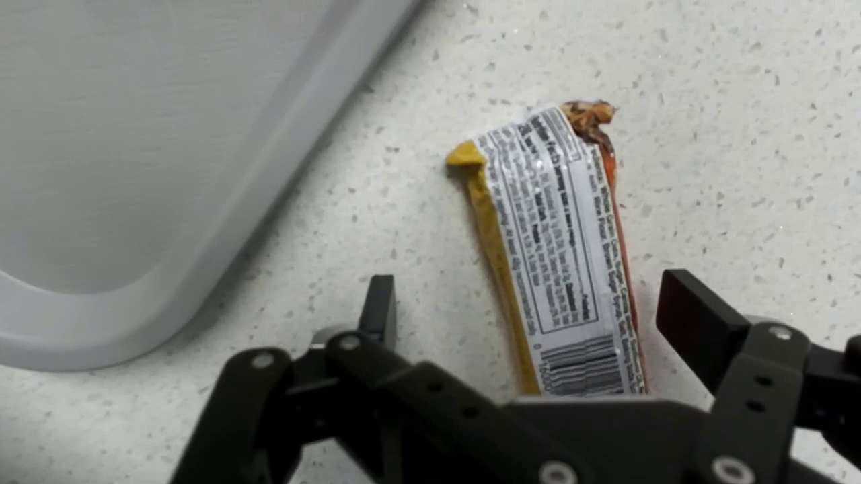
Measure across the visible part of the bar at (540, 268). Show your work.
Actual span ≈ 4.0 cm
Edges: (496, 284), (622, 241)
Apparent span = √((622 − 496)² + (284 − 241)²) = 133 px
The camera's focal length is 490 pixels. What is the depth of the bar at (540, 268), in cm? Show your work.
Distance from the camera = focal length × actual span / apparent span = 490 × 4.0 / 133 = 14.7 cm
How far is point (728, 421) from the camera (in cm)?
7.8
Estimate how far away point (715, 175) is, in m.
0.167
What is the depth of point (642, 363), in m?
0.161
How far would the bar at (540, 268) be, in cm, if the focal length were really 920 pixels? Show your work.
Distance from the camera = focal length × actual span / apparent span = 920 × 4.0 / 133 = 27.7 cm
